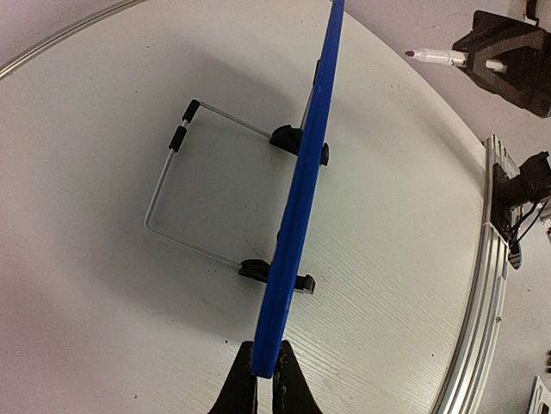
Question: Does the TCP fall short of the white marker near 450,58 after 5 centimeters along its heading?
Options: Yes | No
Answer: Yes

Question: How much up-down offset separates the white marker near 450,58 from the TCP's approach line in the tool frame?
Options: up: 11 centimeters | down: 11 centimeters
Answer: up: 11 centimeters

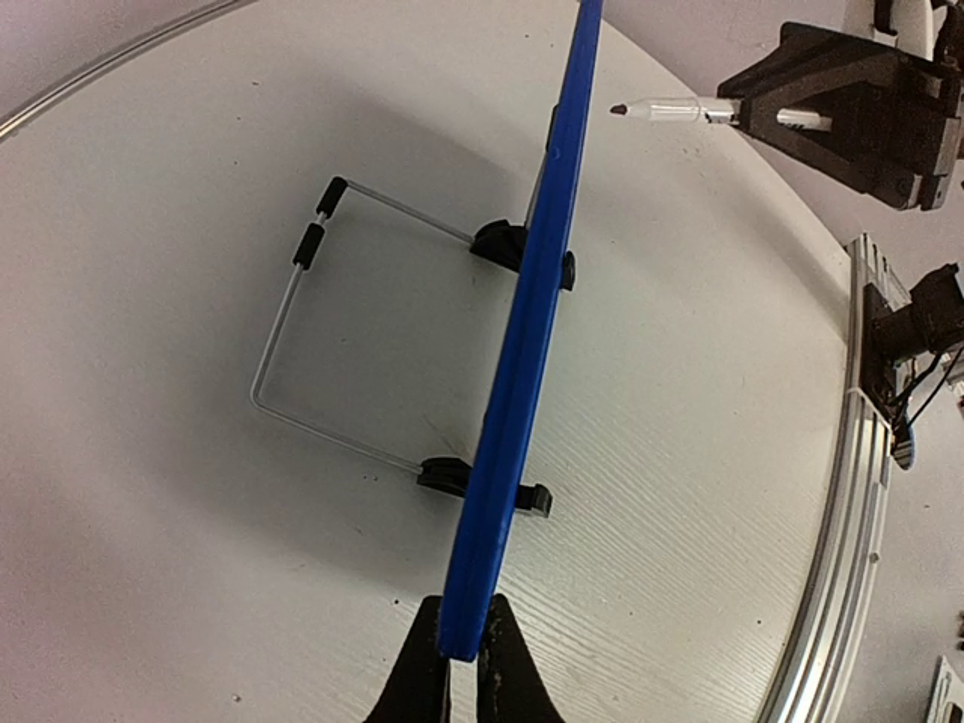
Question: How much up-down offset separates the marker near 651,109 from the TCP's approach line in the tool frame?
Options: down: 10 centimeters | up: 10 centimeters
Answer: up: 10 centimeters

